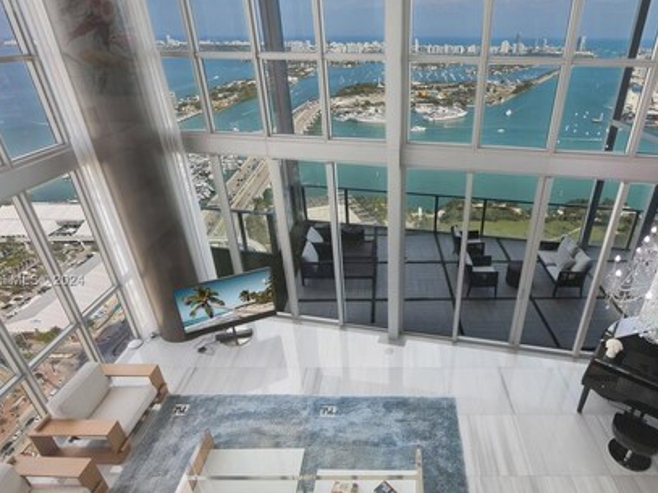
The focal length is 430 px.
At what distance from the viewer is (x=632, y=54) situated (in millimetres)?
3796

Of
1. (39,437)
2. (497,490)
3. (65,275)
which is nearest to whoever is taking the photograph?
(497,490)

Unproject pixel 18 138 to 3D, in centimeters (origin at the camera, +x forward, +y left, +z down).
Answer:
(465, 286, -99)

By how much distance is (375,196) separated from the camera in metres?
5.47

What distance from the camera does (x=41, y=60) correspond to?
474cm

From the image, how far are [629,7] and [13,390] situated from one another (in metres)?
6.79

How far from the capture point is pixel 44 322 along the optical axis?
4.94m

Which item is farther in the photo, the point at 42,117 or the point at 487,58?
the point at 42,117

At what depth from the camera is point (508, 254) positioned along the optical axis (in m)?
7.27

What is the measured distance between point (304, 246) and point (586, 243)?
14.7 feet

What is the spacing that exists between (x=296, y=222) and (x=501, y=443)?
3.90m

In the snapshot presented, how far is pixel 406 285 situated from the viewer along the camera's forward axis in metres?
6.71

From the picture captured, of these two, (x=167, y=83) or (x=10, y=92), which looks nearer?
(x=10, y=92)

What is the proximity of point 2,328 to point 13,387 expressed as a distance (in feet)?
1.97

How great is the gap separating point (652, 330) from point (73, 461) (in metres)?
5.25

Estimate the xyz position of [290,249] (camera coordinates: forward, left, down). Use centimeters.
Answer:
(606, 48, 7)

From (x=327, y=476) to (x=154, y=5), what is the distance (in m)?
5.17

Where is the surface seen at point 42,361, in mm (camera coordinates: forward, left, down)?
(4888, 2910, 1226)

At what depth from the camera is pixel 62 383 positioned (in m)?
5.15

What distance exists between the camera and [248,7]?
16.0 ft

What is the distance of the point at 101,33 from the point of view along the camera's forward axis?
4.91 metres

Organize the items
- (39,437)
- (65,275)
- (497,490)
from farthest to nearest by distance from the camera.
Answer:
(65,275)
(39,437)
(497,490)

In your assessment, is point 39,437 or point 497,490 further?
point 39,437
